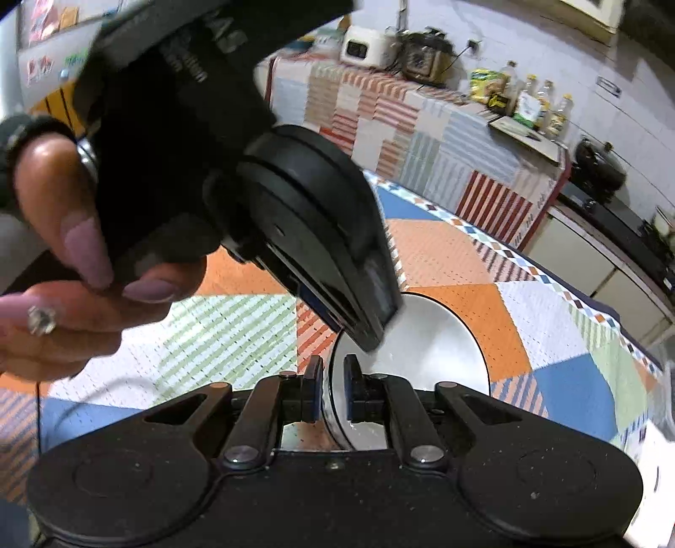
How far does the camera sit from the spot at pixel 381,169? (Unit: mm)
Its depth is about 1249 millimetres.
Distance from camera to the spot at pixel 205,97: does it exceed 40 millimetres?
Yes.
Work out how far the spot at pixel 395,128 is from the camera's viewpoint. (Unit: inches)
Its depth is about 43.1 inches.
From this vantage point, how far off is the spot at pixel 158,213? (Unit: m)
It's roughly 0.084 metres from the lens.
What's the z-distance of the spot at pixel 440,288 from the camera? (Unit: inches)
The camera is 13.8 inches from the spot at pixel 440,288.
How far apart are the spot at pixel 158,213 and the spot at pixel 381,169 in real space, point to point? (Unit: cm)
approx 129.5 centimetres
